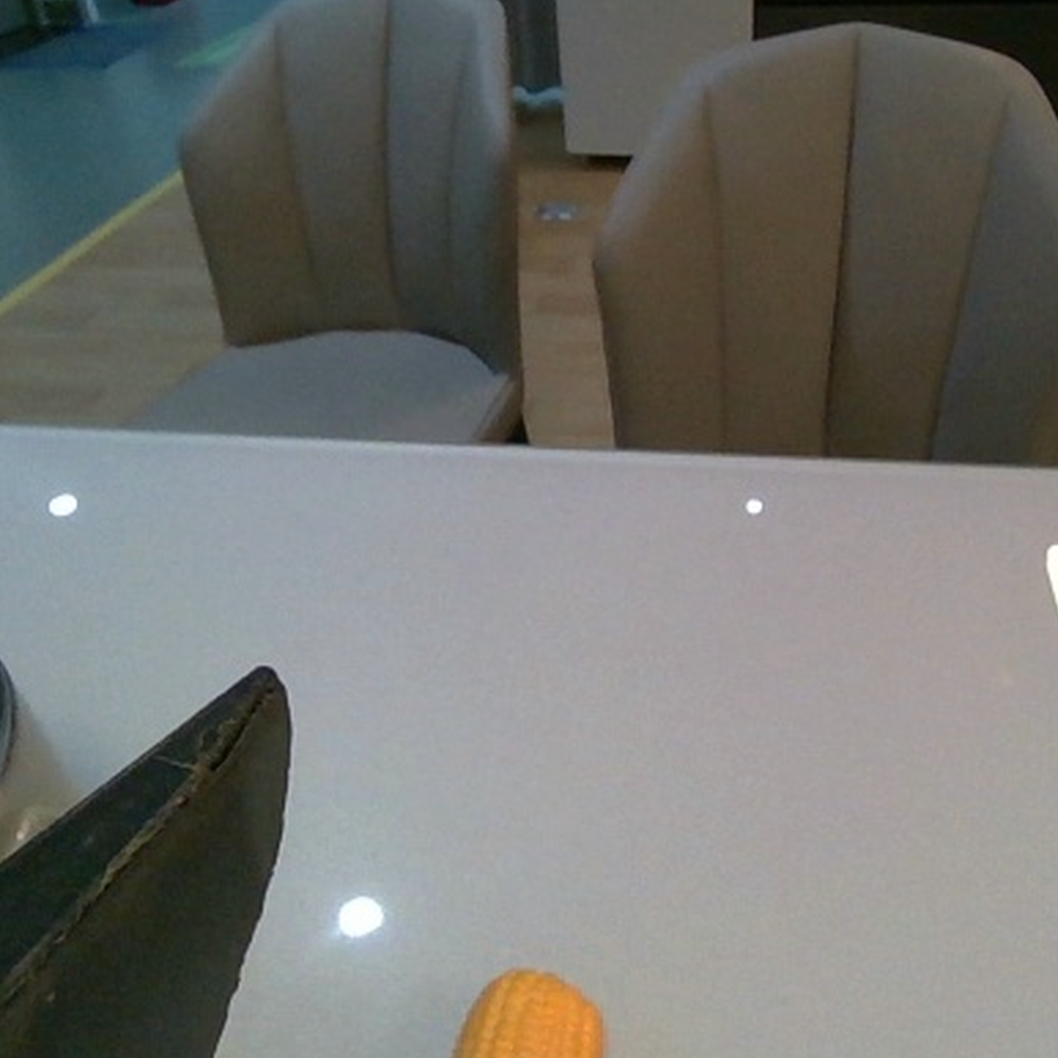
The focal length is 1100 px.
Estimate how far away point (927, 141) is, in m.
0.98
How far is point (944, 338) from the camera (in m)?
1.02
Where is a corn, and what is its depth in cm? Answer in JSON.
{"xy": [524, 1048], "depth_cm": 38.0}
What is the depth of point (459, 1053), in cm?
39.2
